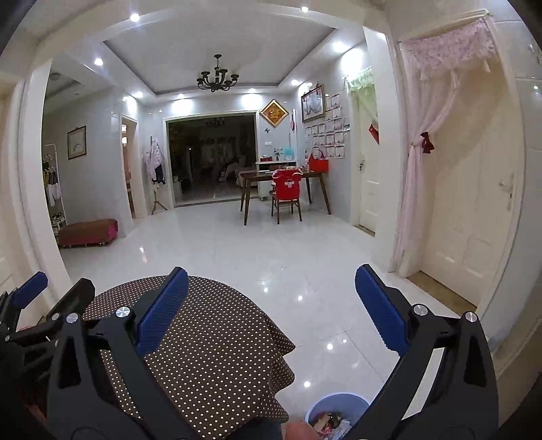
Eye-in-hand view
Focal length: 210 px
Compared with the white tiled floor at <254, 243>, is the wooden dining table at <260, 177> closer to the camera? Nope
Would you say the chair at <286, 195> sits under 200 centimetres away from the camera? Nope
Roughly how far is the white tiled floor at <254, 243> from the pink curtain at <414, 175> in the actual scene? 198.3 centimetres
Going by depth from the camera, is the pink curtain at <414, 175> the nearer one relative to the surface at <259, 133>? Yep
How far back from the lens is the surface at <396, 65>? 120.1 centimetres
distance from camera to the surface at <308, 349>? 103.3 centimetres
